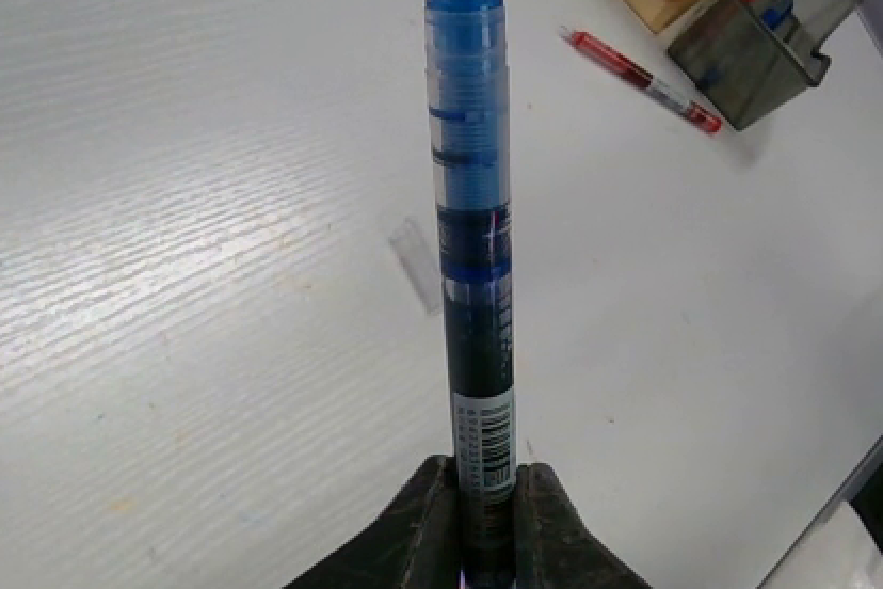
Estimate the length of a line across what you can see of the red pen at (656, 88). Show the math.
True span ≈ 11.9 cm
Edge pixels: (562, 28), (720, 129)
Apparent span = √((720 − 562)² + (129 − 28)²) = 188 px
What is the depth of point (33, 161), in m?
0.307
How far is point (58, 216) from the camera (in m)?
0.306
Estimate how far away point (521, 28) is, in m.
0.462
